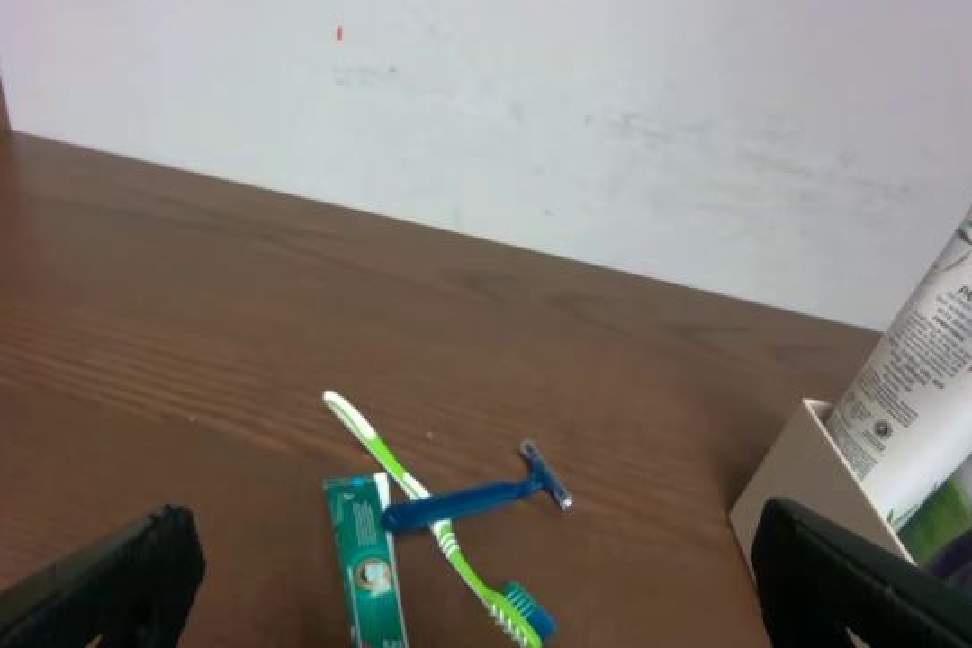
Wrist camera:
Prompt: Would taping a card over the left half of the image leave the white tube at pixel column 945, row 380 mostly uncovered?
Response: yes

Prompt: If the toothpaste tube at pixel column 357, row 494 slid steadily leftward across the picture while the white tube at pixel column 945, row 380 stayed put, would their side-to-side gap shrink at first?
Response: no

